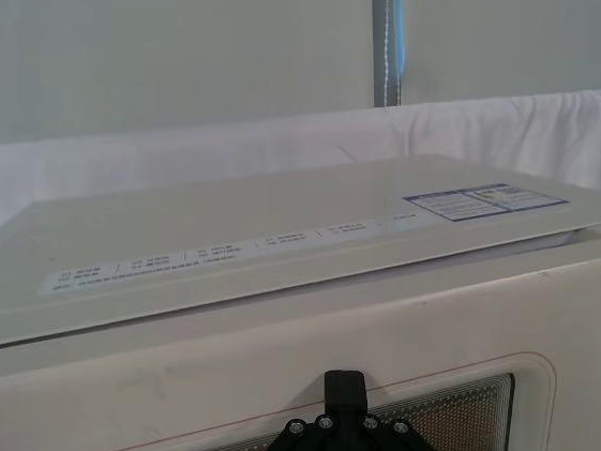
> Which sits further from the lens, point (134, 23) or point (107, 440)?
Point (134, 23).
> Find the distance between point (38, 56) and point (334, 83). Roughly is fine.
468 mm.
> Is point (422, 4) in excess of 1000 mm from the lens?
No.
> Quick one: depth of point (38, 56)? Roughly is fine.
647 mm.
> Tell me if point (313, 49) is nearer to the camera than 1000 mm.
Yes.
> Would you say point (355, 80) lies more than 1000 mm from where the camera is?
No.
